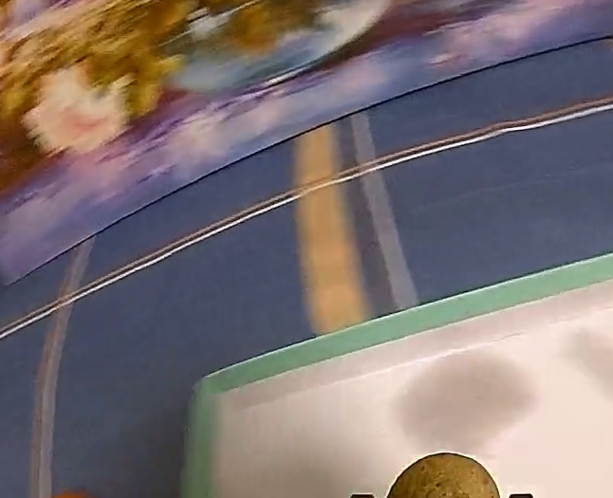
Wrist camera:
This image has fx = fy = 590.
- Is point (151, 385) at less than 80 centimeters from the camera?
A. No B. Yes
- B
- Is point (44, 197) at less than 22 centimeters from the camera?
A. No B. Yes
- A
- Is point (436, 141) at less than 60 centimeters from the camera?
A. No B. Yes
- B
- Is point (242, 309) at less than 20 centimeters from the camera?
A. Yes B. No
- B
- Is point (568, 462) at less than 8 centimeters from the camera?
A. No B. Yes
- A
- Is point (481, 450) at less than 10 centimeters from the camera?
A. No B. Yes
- A
